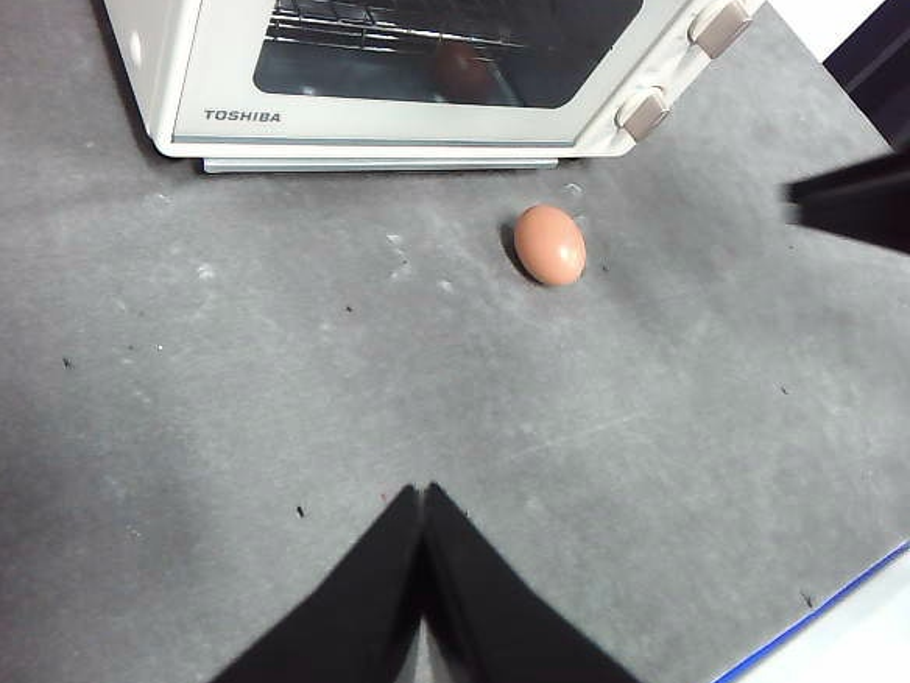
How far back from the lens is the egg @ x=552, y=253? Give it in centimetres. Answer: 46.6
Lateral offset direction of the egg @ x=552, y=253 relative to the TCP: left or right? Answer: right
